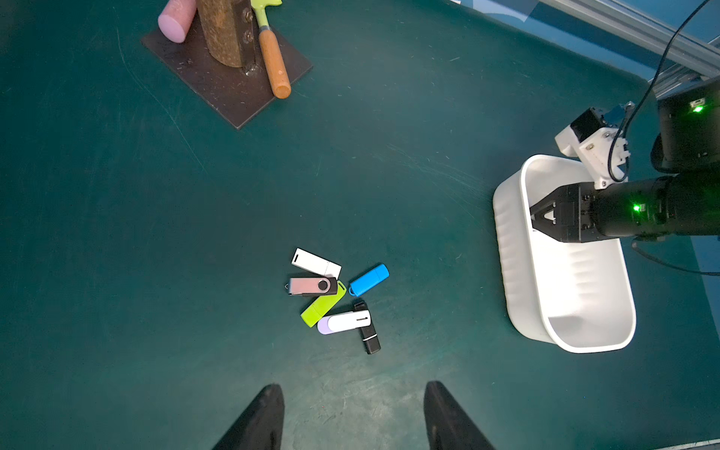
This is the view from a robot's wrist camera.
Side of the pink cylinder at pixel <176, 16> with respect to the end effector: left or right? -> Should be left.
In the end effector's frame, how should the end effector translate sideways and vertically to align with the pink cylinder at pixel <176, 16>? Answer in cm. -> Aligning the claw with the pink cylinder at pixel <176, 16> in the gripper's frame takes 19.4 centimetres to the left and 16.2 centimetres up.
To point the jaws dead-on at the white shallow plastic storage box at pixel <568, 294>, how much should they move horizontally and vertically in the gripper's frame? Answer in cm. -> It's 32.7 centimetres to the right and 16.4 centimetres down.
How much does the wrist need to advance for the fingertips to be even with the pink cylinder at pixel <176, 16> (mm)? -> Close to 280 millimetres.
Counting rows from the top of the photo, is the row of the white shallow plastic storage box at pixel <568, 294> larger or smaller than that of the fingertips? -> The row number is smaller for the white shallow plastic storage box at pixel <568, 294>.
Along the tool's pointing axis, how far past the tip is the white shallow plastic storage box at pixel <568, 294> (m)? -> 0.244 metres forward.
